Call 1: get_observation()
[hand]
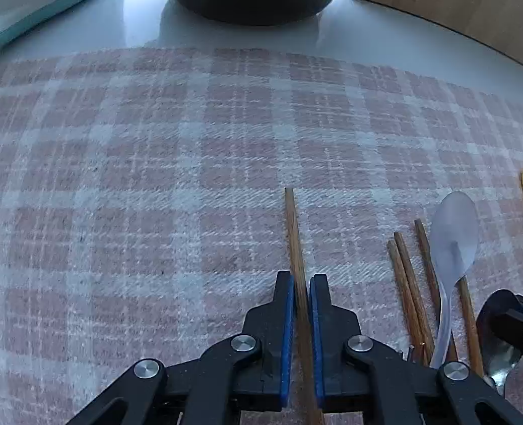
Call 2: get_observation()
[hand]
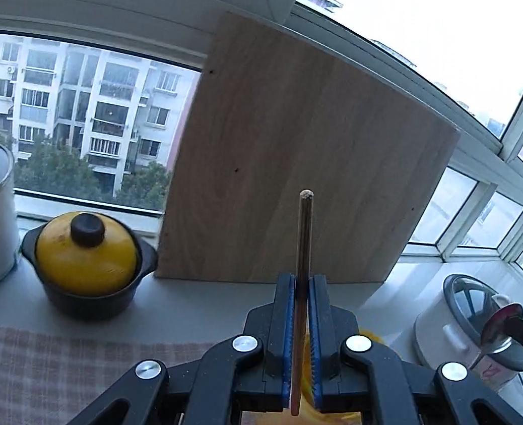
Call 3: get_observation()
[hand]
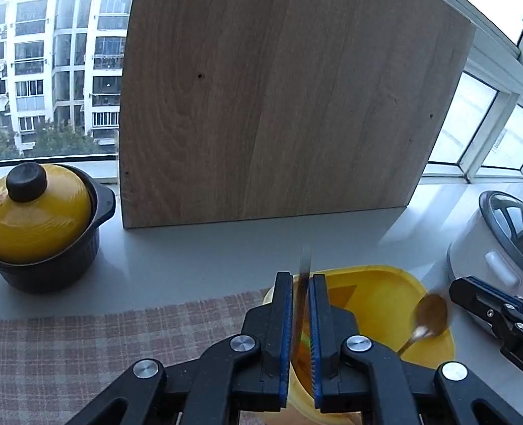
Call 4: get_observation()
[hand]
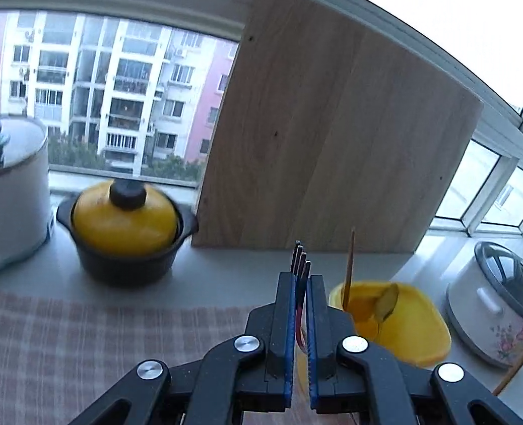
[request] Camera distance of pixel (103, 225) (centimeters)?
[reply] 34.3
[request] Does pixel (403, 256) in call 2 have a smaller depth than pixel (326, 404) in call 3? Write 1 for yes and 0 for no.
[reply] 0
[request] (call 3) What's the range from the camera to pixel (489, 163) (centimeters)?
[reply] 97.1
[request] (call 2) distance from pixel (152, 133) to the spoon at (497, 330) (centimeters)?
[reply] 55.7
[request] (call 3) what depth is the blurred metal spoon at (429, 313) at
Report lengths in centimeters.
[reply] 21.3
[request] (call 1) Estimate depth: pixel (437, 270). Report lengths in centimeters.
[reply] 14.0
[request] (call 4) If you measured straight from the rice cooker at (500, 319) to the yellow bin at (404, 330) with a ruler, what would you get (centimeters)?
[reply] 23.4
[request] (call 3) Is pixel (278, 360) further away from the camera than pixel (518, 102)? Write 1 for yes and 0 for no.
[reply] 0
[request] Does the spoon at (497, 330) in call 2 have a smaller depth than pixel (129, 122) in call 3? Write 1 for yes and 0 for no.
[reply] 1
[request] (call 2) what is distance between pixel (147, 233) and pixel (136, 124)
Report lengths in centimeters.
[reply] 19.4
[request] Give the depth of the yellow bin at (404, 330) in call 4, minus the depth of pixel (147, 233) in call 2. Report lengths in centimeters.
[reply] -19.7
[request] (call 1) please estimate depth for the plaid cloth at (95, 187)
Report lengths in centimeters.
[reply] 13.2
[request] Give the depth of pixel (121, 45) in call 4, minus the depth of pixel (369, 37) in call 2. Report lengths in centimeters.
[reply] -8.5
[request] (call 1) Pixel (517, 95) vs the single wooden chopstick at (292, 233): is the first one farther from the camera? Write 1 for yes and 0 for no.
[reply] 1
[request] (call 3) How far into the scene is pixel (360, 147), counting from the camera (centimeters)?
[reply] 46.9
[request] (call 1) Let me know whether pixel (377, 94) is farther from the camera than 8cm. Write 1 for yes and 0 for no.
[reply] 1
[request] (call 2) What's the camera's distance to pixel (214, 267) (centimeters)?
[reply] 52.0
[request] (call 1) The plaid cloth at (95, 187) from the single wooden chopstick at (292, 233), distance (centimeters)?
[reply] 9.5
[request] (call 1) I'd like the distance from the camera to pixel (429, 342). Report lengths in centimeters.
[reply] 12.3
